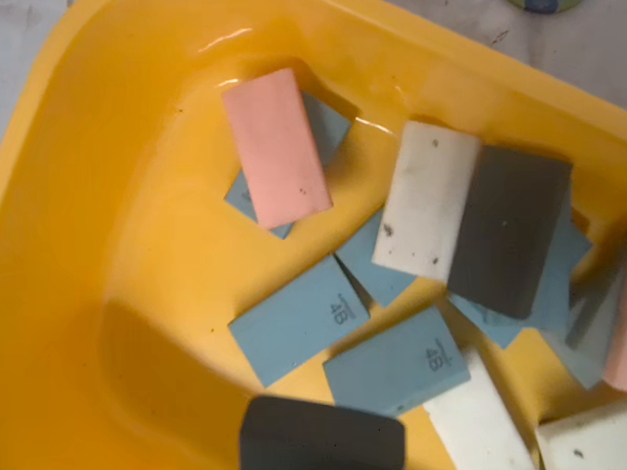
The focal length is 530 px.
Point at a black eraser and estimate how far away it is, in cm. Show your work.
Location: (519, 186)
Opposite edges: (462, 217), (549, 242)
Span in pixels = √((549 − 462)² + (242 − 217)²) = 91 px
Physical span ≈ 2.5 cm
Depth = focal length × physical span / span in pixels = 530 × 2.5 / 91 = 14.6 cm
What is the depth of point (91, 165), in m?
0.159
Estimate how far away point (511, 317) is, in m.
0.155
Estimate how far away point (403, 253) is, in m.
0.167
